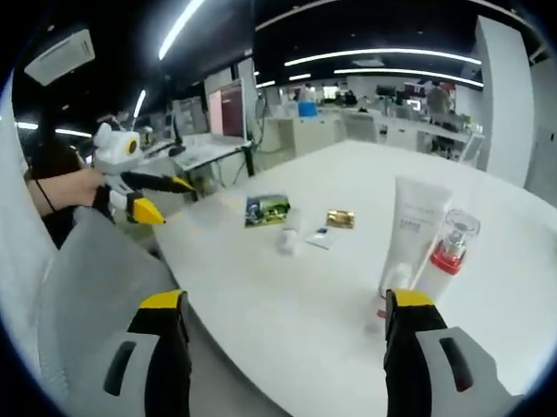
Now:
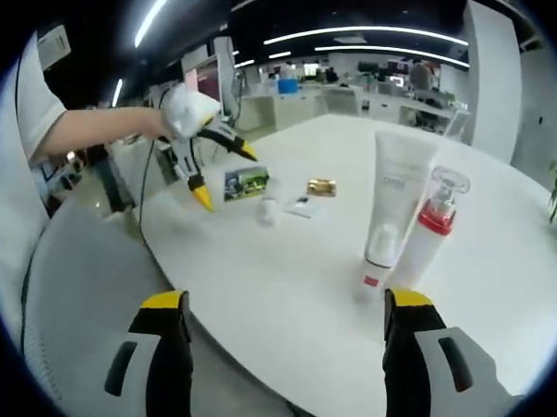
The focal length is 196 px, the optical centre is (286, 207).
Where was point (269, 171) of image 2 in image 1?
[289, 199]
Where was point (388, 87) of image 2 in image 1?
[405, 111]
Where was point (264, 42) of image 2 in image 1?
[285, 64]
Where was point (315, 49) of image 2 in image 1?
[334, 71]
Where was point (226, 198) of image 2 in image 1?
[247, 224]
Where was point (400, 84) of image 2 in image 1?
[417, 108]
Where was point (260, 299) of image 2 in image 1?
[277, 325]
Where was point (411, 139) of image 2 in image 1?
[428, 185]
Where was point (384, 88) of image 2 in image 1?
[402, 112]
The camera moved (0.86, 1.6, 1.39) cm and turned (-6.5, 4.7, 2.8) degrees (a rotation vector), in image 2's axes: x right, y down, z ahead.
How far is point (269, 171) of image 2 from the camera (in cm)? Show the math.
In image 1: (289, 199)
Lens distortion: small
Without the rotation = (289, 199) rotated by (6.5, -4.7, -2.8) degrees = (272, 177)
Parallax in y = 177 - 171 = 6 px, too small to triangulate
Estimated depth ≈ 53.2 cm
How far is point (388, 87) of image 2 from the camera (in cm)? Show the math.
In image 1: (405, 111)
Lens distortion: too large to triangulate
Estimated depth ≈ 307.4 cm
